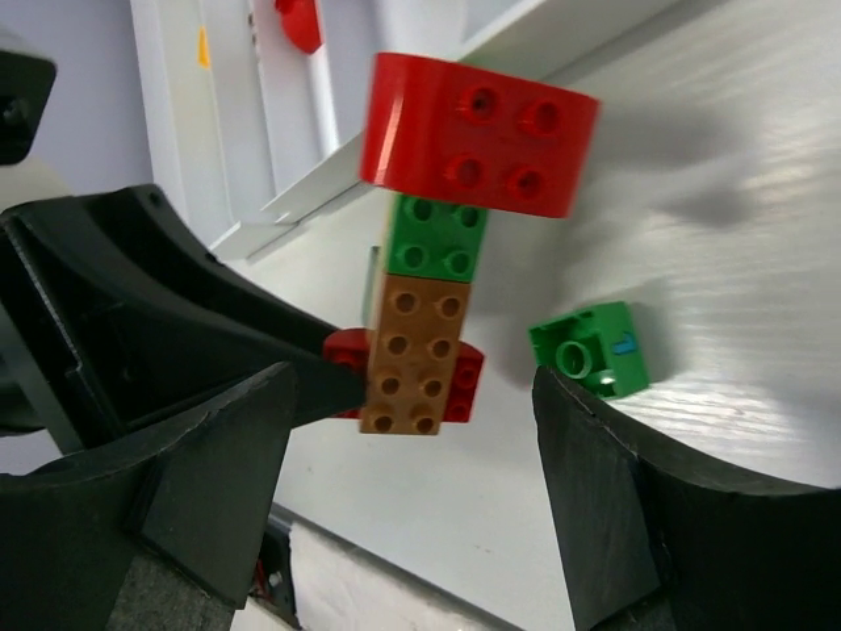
In the image, to move the green brick near (434, 242) to the small orange-brown brick near (413, 358), is the direction down or up? Return JSON.
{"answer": "down"}

Does the small orange-brown brick near (413, 358) have a width larger than 4 centimeters? Return JSON.
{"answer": false}

